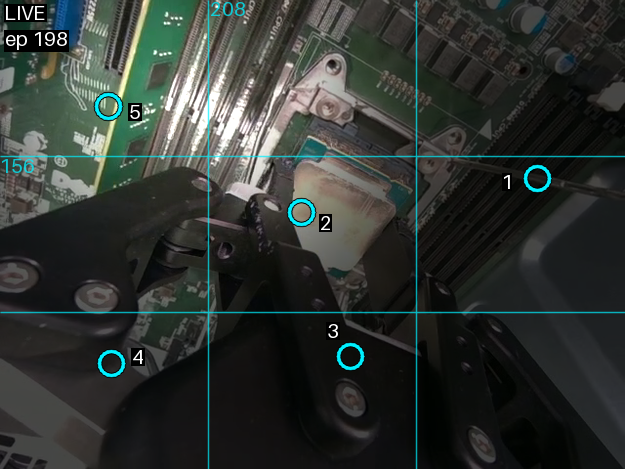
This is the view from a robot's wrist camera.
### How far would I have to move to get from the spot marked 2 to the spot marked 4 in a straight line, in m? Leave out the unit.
0.095

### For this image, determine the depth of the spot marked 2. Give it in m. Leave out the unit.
0.146

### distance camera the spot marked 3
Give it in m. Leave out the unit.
0.070

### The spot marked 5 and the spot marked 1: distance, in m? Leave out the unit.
0.154

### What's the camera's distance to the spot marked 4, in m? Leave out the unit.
0.061

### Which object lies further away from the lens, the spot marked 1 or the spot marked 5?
spot marked 5

